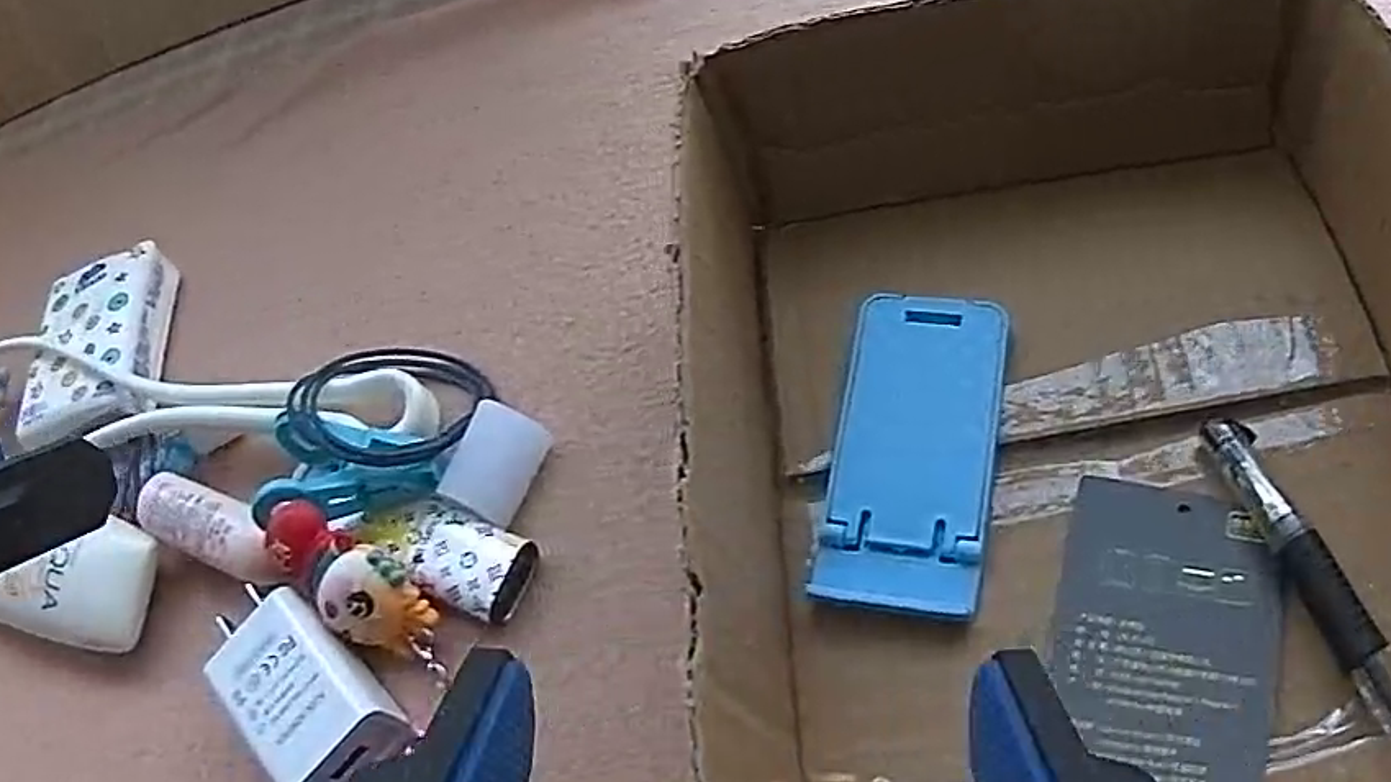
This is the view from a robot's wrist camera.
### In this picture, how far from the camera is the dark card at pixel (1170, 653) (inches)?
7.6

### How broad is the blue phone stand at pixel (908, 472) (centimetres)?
3.7

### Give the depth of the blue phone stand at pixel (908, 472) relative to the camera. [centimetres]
22.2

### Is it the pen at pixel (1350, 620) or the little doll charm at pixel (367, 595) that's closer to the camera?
pen

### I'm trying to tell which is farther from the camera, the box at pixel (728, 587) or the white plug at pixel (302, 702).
white plug

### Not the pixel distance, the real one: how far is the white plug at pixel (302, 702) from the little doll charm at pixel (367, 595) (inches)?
1.2

